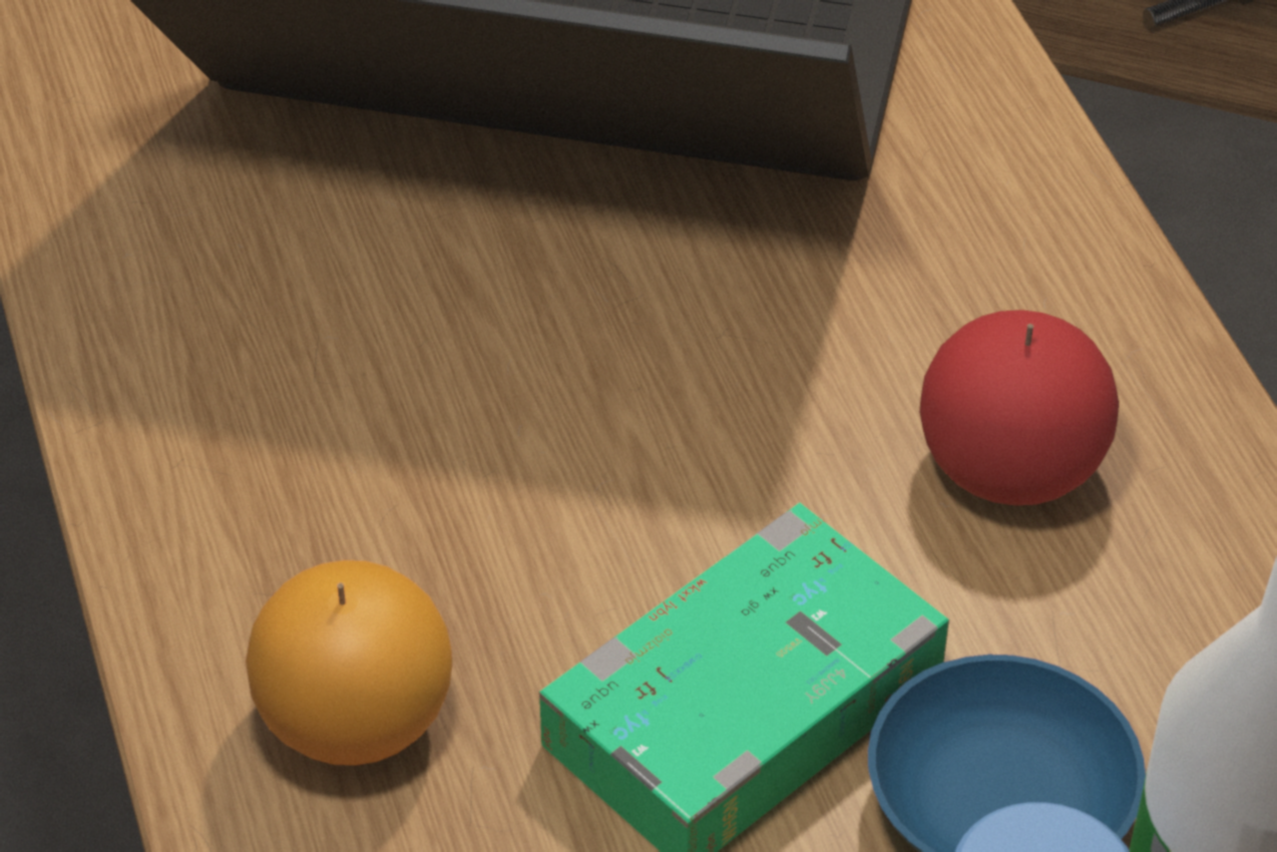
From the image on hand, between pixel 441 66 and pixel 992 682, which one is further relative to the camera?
pixel 441 66

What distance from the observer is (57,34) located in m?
1.426

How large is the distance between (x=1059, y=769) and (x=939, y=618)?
0.074m

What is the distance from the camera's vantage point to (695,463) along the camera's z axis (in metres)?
1.238

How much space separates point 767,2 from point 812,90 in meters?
0.224

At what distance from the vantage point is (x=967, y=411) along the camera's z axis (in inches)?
46.32

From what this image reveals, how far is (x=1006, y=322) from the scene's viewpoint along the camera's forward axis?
1192 millimetres

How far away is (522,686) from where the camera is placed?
115.8 cm

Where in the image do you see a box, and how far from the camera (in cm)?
(740, 683), 111.4 cm

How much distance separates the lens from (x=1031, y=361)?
1.175 m

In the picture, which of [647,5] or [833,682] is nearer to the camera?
[833,682]

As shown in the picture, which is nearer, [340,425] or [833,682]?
[833,682]

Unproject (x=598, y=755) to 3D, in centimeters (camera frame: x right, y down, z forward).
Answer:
(-1.5, 12.4, 110.2)

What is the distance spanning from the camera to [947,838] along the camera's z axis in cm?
110.4

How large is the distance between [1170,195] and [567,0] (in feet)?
4.107

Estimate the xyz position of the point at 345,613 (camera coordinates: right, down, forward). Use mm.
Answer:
(-109, 70, 1091)

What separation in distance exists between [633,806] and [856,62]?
0.443 m

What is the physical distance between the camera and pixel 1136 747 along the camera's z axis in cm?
110.7
